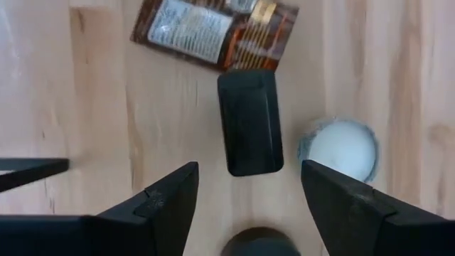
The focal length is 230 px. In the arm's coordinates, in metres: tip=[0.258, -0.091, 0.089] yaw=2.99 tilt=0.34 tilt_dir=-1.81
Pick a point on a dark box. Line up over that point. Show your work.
Dark box: pixel (249, 121)
Going straight down, the gripper lands at: (247, 166)
Offset right in the image ≈ 0.000 m
Offset up in the image ≈ 0.023 m
Image right, in the arm's axes = (cos(yaw), sin(yaw)) = (cos(2.99), sin(2.99)) = (-0.989, 0.151)
Image up, in the arm's axes = (-sin(yaw), cos(yaw)) = (-0.151, -0.989)
Move = offset right × image right + offset up × image up = 0.000 × (-0.989, 0.151) + 0.023 × (-0.151, -0.989) = (-0.003, -0.023) m
Target = tip + move = (0.258, -0.091) + (-0.003, -0.023) = (0.255, -0.114) m
Distance to move = √((-0.003)² + (-0.023)²) = 0.023 m
Lined up already (within 0.02 m)? 0.023 ≥ 0.02, so no
